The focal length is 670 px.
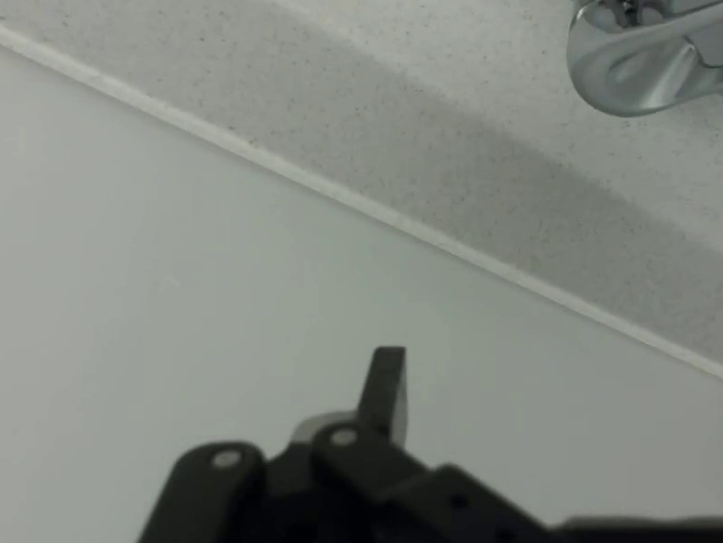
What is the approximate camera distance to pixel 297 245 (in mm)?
357

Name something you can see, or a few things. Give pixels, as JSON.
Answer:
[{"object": "looped faucet handle", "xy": [717, 20]}]

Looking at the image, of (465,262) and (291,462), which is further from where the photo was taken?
(465,262)

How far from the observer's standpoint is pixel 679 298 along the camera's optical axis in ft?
1.422

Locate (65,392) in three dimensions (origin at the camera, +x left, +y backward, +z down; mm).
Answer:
(120, -294, 50)

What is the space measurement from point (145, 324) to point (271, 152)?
0.109 m

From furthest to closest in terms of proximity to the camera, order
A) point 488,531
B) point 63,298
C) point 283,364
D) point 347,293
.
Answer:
point 347,293 → point 283,364 → point 63,298 → point 488,531

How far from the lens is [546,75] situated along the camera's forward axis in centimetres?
38.3

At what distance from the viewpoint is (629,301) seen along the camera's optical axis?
416mm

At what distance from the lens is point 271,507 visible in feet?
0.367

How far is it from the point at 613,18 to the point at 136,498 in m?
0.270

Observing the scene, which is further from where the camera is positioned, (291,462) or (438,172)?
(438,172)

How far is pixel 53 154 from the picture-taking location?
33.3 cm

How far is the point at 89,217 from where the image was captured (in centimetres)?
32.7

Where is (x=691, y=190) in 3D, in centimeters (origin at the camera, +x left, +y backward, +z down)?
(-21.8, -42.1, -5.4)

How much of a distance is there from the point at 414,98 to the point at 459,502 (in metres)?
0.350

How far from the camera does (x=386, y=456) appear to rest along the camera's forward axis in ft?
0.360

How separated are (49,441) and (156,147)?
147 mm
